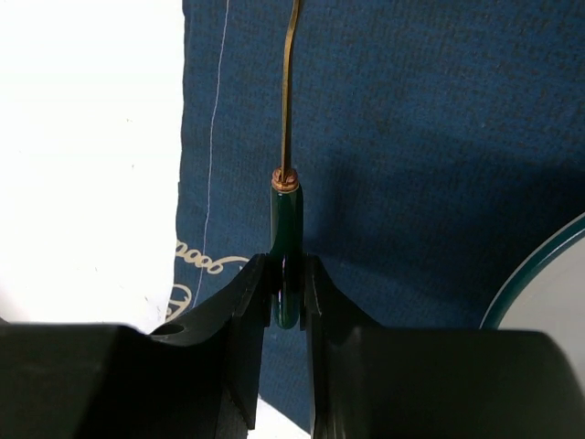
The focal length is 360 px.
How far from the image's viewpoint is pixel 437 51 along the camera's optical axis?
0.108 meters

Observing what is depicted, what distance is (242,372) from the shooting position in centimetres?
7.8

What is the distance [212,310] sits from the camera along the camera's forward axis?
87 mm

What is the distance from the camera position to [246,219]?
17.0cm

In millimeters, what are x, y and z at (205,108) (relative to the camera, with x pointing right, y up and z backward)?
(-42, 47, -156)

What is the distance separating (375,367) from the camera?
0.031 metres

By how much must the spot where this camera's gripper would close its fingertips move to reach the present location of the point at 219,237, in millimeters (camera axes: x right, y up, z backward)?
(-35, 9, -33)

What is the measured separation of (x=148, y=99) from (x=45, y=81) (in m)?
0.083

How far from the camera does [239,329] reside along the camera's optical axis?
0.075m

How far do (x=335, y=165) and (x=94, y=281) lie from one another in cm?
22.7

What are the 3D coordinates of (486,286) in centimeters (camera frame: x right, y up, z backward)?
(6.7, -2.5, -12.8)

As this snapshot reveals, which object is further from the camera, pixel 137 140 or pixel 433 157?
pixel 137 140

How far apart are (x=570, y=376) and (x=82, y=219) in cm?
27.6

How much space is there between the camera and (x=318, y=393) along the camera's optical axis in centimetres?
5.6

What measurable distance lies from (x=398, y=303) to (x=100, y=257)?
21.2cm

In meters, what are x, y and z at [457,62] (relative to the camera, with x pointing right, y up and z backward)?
(0.047, 0.046, -0.107)

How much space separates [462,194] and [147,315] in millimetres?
225

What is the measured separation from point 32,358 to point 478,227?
124mm

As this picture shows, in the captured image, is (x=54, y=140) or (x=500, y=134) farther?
(x=54, y=140)

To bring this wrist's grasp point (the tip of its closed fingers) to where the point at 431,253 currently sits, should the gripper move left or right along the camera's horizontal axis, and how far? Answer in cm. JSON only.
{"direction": "right", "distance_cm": 5.5}

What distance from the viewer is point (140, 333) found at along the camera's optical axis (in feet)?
0.124

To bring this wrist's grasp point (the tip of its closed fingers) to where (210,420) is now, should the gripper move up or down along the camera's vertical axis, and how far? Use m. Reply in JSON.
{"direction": "down", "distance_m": 0.017}

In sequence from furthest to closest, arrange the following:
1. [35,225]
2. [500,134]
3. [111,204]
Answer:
[35,225], [111,204], [500,134]

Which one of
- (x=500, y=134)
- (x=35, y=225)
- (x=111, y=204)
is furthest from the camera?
(x=35, y=225)

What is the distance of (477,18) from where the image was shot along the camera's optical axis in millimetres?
101

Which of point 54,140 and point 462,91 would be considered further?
point 54,140

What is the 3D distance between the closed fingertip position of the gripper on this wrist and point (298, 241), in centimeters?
2.7
